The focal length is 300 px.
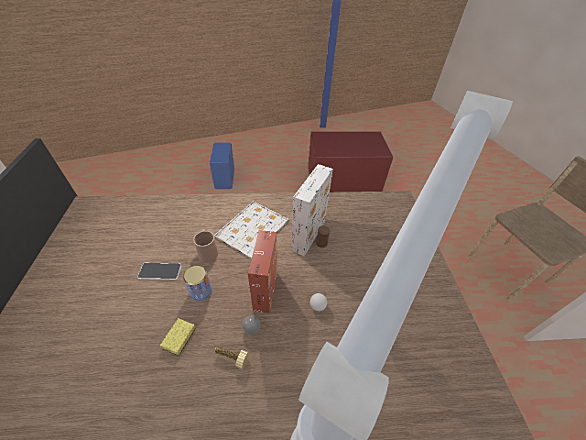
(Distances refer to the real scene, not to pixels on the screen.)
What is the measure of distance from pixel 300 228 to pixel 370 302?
0.762 m

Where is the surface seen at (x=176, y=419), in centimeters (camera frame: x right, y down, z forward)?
(-30.5, 52.1, 79.1)

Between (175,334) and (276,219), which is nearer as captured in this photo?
(175,334)

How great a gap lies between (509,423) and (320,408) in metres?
0.863

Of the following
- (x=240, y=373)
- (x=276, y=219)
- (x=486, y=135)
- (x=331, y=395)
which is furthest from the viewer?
(x=276, y=219)

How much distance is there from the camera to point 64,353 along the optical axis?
35.26 inches

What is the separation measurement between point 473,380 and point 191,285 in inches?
34.82

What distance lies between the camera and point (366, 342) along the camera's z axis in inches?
11.25

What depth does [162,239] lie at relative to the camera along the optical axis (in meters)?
1.204

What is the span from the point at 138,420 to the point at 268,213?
821 millimetres

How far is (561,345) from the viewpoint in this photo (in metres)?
1.914

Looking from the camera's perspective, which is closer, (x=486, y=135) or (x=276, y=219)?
(x=486, y=135)

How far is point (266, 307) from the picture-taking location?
0.977m

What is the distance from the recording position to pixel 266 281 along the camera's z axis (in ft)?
2.839

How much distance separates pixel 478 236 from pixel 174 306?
97.53 inches

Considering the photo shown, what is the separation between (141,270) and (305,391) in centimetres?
99.4

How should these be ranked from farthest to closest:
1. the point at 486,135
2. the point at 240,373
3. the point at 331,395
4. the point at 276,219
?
1. the point at 276,219
2. the point at 240,373
3. the point at 486,135
4. the point at 331,395

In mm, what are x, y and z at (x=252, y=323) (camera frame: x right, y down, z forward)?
(-124, 313, 920)

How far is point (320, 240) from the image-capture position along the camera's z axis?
117.1 centimetres

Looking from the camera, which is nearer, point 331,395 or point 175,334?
point 331,395

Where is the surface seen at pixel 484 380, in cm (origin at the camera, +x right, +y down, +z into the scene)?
(55.8, 46.7, 88.0)

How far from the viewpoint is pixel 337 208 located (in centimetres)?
135.9

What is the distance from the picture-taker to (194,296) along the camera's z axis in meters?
1.000
